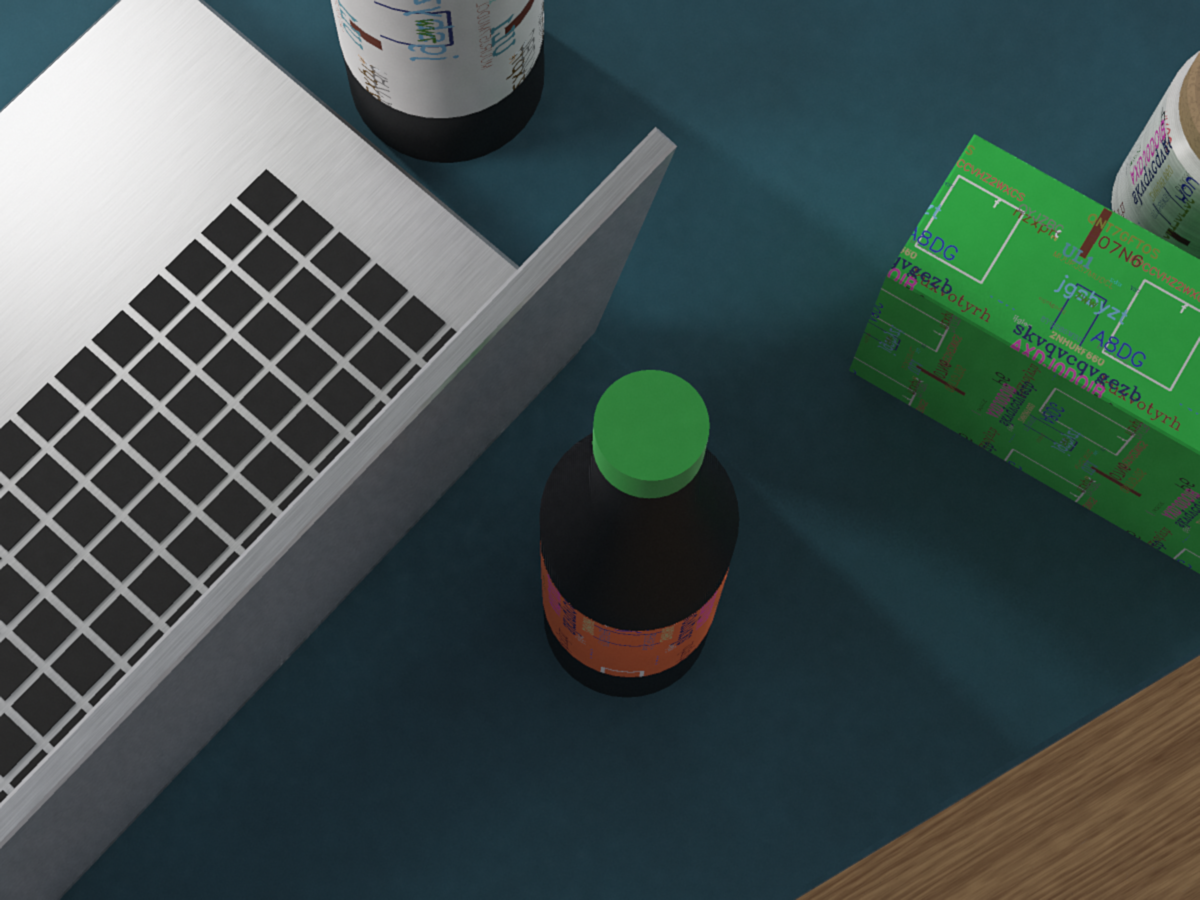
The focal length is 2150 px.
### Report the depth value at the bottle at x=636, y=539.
Approximately 60.5 cm.

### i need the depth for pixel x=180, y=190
Approximately 80.9 cm.

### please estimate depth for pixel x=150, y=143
Approximately 81.5 cm.

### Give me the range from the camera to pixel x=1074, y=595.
Approximately 78.2 cm.

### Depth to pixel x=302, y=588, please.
Approximately 65.2 cm.

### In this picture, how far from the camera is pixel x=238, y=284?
Approximately 79.8 cm.

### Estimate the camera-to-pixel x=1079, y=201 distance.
Approximately 72.0 cm.

